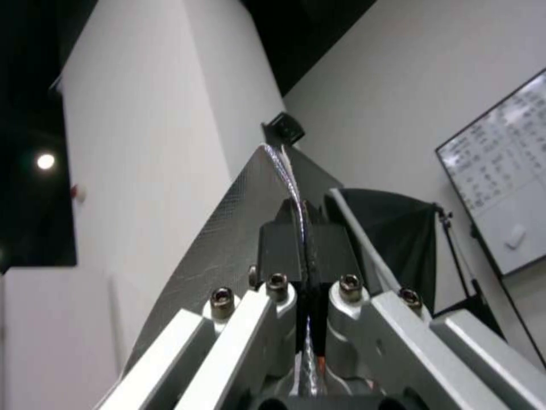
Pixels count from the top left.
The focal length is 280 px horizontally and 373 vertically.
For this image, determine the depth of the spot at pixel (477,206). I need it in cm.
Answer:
218.6 cm or so.
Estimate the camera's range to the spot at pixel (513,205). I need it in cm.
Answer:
207.0 cm, roughly.
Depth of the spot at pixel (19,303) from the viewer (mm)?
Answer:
It's 1133 mm away.
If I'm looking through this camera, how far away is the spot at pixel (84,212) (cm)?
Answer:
175.8 cm.
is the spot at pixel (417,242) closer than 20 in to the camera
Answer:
No
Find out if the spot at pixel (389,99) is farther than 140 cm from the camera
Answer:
Yes
